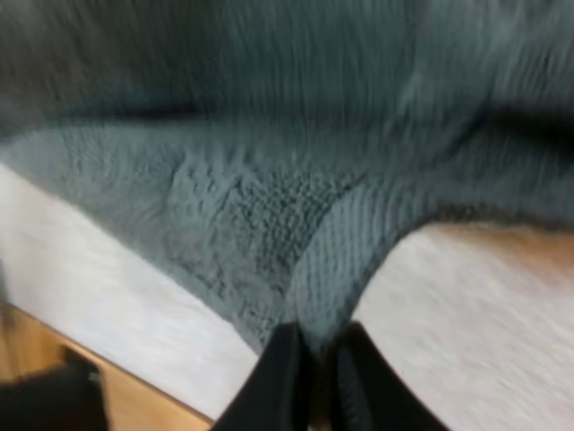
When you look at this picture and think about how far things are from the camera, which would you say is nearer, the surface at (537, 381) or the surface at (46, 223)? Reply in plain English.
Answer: Of the surface at (537, 381) and the surface at (46, 223), the shallower in depth is the surface at (537, 381).
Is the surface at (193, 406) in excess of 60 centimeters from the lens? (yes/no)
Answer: no
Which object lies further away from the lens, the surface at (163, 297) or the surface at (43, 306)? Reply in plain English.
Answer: Depth comparison of the surface at (163, 297) and the surface at (43, 306): the farther is the surface at (43, 306).
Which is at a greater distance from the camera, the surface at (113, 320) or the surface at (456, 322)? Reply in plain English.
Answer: In this photo, of the surface at (113, 320) and the surface at (456, 322), the more distant one is the surface at (113, 320).
